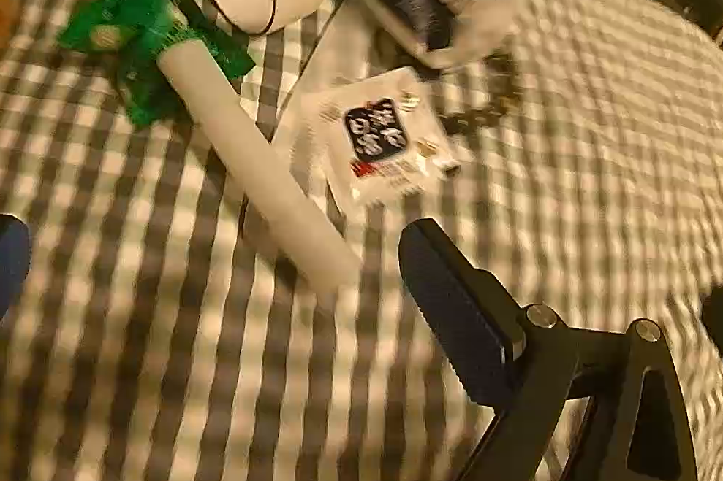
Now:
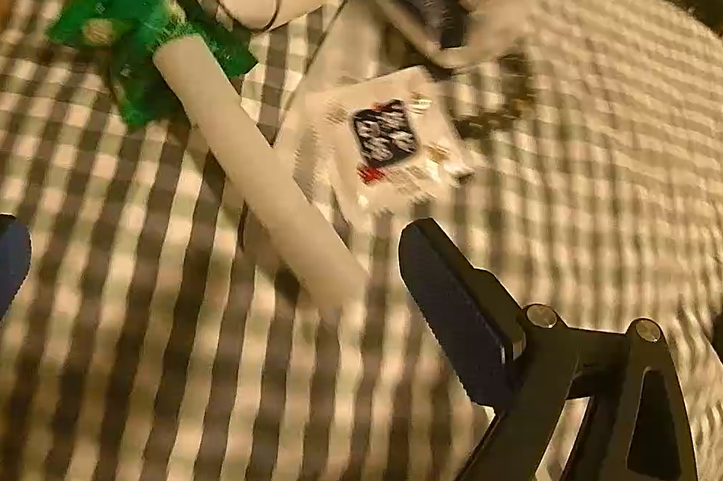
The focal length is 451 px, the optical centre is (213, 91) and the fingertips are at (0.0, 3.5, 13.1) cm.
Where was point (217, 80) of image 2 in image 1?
[218, 82]
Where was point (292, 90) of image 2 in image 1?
[287, 91]
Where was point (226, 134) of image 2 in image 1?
[228, 133]
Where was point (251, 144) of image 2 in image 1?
[251, 142]
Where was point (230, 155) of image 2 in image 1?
[231, 153]
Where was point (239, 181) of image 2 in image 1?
[240, 176]
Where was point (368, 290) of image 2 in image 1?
[362, 276]
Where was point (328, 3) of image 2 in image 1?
[321, 8]
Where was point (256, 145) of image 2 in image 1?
[255, 144]
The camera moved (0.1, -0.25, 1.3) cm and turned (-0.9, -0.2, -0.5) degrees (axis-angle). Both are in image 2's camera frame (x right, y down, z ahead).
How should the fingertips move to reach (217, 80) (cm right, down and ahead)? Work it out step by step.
In image 1: (218, 82)
Lens distortion: small
Without the rotation = (218, 82) rotated by (0.9, 0.2, 0.5) degrees = (220, 75)
Shift in y = 75 - 80 = -5 px, too small to triangulate
Estimated depth ≈ 18.0 cm
Right of the camera = (x - centre x) × depth / focal length = (217 - 213) × 18.0 / 451 = 0.2 cm
Down from the camera = (y - centre y) × depth / focal length = (80 - 91) × 18.0 / 451 = -0.4 cm
From the fingertips = (right, down, depth) - fingertips = (0.2, -0.4, 18.0) - (0.0, 3.5, 13.1) = (0.2, -3.9, 4.9) cm
Between the fingers? no
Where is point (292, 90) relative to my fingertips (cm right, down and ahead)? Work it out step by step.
In image 1: (287, 91)
Lens distortion: small
Without the rotation = (287, 91) rotated by (0.9, 0.2, 0.5) degrees = (289, 85)
Shift in y = 85 - 90 = -5 px, too small to triangulate
Estimated depth ≈ 20.3 cm
Right of the camera = (x - centre x) × depth / focal length = (292 - 213) × 20.3 / 451 = 3.6 cm
Down from the camera = (y - centre y) × depth / focal length = (90 - 91) × 20.3 / 451 = 0.0 cm
From the fingertips = (right, down, depth) - fingertips = (3.6, 0.0, 20.3) - (0.0, 3.5, 13.1) = (3.6, -3.5, 7.2) cm
Between the fingers? no
